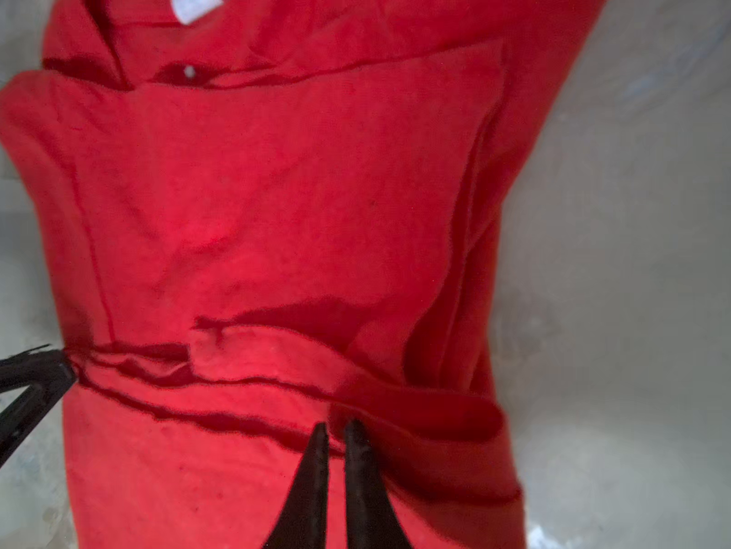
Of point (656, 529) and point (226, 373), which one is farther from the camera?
Point (226, 373)

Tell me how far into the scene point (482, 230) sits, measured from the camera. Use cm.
~10 centimeters

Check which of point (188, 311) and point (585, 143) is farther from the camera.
Point (188, 311)

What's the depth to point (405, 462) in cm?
~10 centimeters

